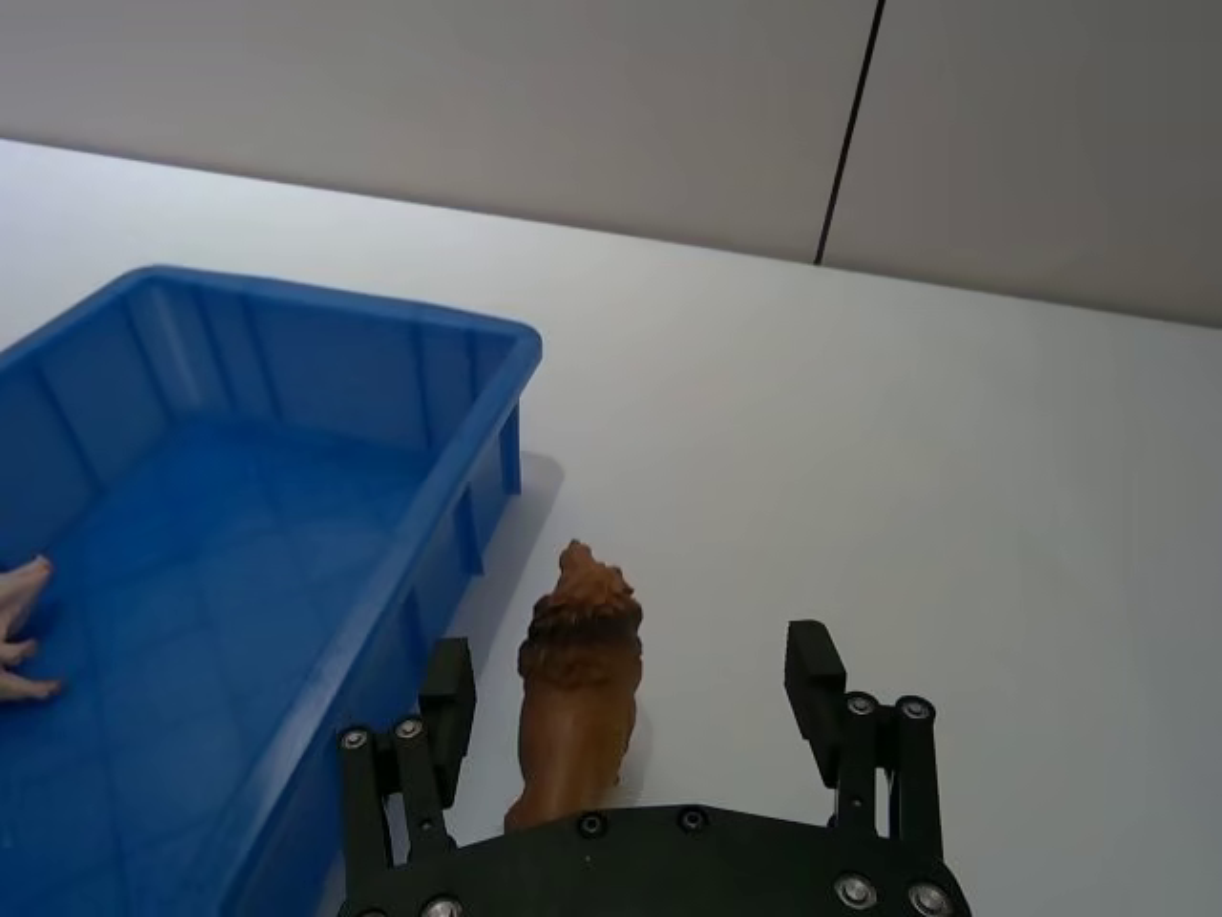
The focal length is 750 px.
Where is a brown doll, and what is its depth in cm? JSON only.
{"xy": [579, 658], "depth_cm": 19.5}
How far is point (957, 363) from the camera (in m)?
0.426
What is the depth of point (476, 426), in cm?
24.8
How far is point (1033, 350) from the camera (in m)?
0.440
